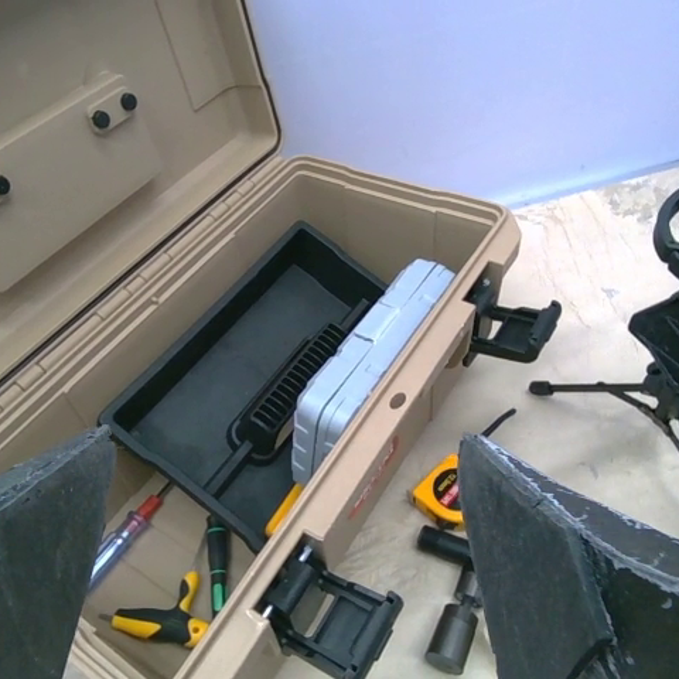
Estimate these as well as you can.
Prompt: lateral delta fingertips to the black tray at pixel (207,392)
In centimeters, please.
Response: left: 9 cm

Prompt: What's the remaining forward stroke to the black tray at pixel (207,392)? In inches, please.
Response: 10 in

